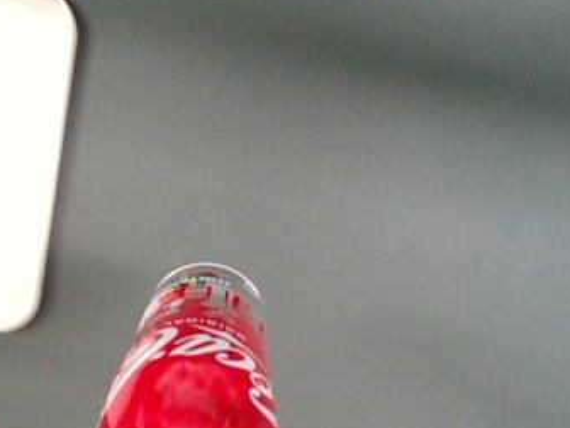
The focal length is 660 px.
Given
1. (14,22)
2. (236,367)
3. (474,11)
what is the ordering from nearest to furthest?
1. (236,367)
2. (14,22)
3. (474,11)

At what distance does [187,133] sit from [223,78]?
4.8cm

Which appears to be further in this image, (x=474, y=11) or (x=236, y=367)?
(x=474, y=11)

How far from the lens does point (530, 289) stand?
1.778 feet

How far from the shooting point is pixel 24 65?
48.3 centimetres

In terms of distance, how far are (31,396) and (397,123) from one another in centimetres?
36.6

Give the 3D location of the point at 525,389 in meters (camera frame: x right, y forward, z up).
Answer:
(0.196, 0.551, -0.145)

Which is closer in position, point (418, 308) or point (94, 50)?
point (94, 50)

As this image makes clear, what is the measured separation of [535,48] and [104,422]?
0.459m

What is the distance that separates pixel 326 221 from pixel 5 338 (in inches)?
10.85

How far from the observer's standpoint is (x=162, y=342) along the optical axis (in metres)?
0.185

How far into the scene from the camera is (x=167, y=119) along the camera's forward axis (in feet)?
1.638

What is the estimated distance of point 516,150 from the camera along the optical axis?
528mm

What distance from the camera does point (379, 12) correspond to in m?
0.507

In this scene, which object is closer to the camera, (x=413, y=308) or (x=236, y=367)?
(x=236, y=367)

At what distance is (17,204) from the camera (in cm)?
49.3

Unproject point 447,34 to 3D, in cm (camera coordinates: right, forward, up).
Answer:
(11.8, 51.4, 13.1)

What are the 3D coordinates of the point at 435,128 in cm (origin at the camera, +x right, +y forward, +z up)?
(11.2, 52.0, 6.4)

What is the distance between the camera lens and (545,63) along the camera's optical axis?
1.717 feet

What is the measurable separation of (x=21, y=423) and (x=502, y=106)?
46.0cm

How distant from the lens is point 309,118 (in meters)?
0.510

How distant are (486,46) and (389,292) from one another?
0.197 m

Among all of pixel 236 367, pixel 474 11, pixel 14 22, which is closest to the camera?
pixel 236 367
